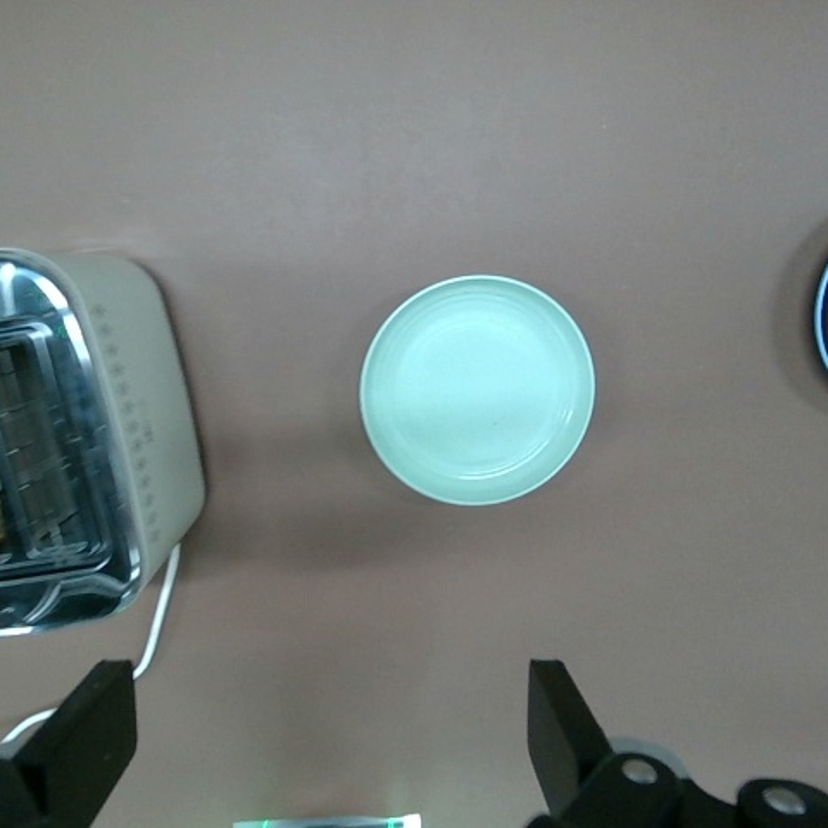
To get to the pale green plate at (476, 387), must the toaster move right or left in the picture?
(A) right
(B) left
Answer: (A) right
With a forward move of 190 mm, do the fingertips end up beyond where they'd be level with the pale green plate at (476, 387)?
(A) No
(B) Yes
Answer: (A) No
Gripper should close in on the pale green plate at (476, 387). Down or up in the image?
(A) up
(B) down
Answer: (A) up
